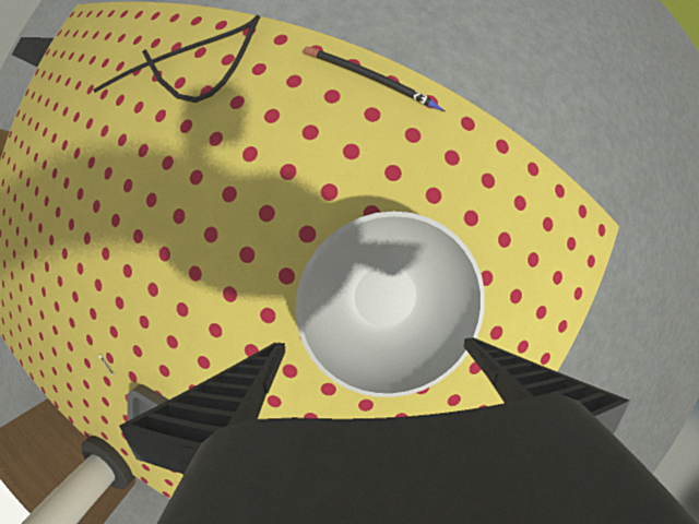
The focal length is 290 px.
Query: how much up/down does the arm need to go, in the tool frame, to face the pen at <372, 76> straight on
Round it.
Result: Up: 17 centimeters.
Query: Check whether the bowl at <389, 304> lies right of the TCP.
Result: Yes.
Query: Is the point at <226, 174> at a distance of less than 41 centimeters from the tips of the gripper fingers?
Result: Yes.
Query: Distance from the jaw tips to the pen at <372, 76> along the approach axis? Round it.
Result: 11 centimeters.
Query: side-to-side offset of the point at <162, 382> from fingertips
Round it.
Result: Left: 20 centimeters.
Query: which direction should the robot hand go, and how much, to face the point at <475, 127> straight on
Round it.
Result: Right: 9 centimeters and up: 14 centimeters.
Query: In the wrist-mounted camera's picture, how far above or below the tool's aim does the point at <162, 382> appear? Round it.
Result: Down: 10 centimeters.
